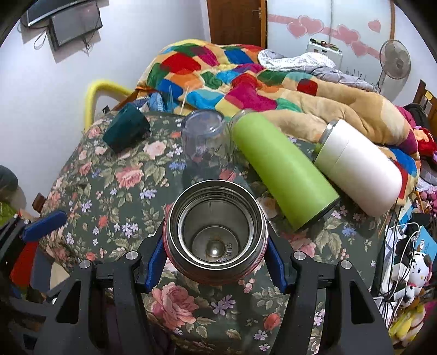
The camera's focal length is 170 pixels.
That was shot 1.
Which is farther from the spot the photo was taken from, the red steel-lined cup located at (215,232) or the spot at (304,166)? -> spot at (304,166)
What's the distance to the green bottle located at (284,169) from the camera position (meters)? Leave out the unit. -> 0.172
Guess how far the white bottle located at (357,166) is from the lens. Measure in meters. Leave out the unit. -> 0.147
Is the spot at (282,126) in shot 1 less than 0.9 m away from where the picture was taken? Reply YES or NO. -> YES.
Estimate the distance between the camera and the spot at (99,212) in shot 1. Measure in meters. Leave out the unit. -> 0.234
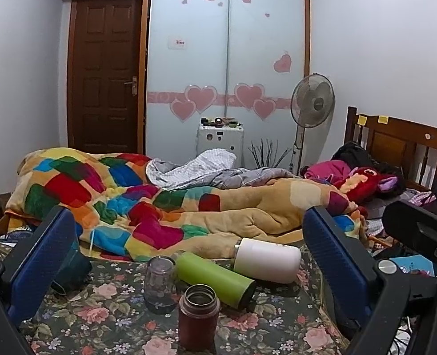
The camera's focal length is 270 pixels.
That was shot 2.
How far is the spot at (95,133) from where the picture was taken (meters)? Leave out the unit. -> 2.828
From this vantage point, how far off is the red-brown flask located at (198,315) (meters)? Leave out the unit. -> 0.353
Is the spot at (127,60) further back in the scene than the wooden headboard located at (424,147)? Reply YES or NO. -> YES.
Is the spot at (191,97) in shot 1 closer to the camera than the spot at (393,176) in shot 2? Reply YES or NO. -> YES.
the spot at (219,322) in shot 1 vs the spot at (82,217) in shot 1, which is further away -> spot at (82,217) in shot 1
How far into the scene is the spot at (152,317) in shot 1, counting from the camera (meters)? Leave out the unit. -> 0.147
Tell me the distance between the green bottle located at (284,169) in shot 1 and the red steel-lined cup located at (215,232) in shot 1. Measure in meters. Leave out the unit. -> 0.112
